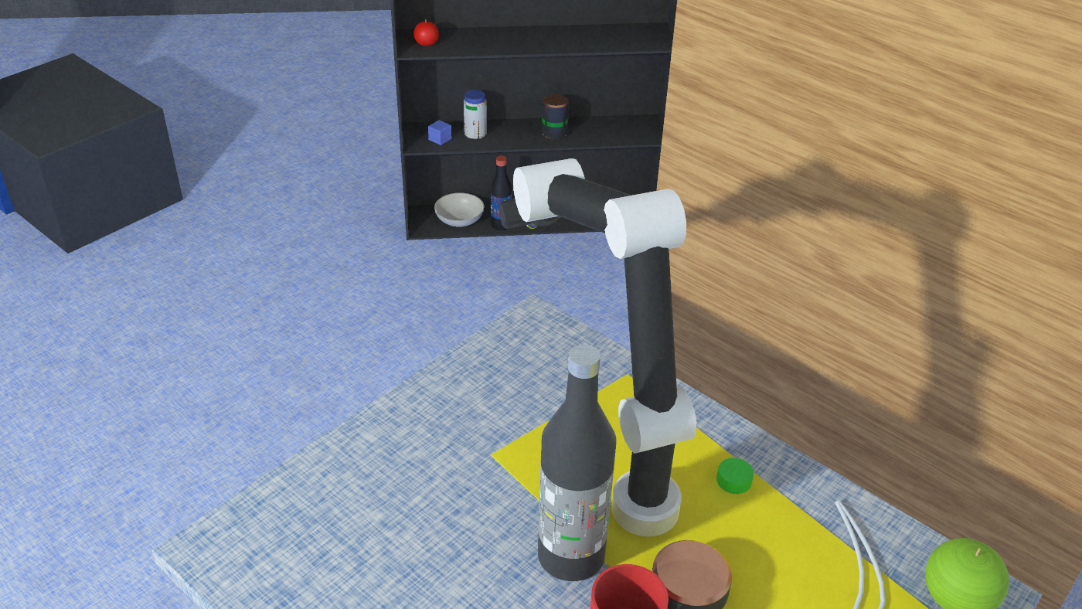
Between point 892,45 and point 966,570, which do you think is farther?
point 892,45

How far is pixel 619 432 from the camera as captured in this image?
4.479 feet

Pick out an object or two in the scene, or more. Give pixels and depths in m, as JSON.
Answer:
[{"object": "bottle", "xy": [576, 475], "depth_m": 1.080}]

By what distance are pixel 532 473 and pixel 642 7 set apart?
1980mm

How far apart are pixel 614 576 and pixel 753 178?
27.74 inches

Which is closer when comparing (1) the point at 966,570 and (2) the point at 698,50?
(1) the point at 966,570

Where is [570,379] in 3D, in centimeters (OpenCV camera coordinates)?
(2.8, 7.1, 103.7)

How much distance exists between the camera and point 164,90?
3838 mm

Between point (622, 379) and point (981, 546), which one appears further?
point (622, 379)

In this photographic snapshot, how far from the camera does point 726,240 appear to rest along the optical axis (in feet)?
5.55

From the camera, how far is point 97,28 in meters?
4.20

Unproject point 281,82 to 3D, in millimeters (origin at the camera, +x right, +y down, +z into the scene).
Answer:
(-933, -799, 3906)

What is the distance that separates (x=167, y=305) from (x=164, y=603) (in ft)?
3.20

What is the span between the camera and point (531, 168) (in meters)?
1.17

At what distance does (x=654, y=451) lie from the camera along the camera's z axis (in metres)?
1.17

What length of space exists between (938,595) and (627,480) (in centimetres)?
35.4

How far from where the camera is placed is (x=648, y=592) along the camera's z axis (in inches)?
44.53

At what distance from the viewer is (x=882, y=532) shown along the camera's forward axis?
4.118 ft
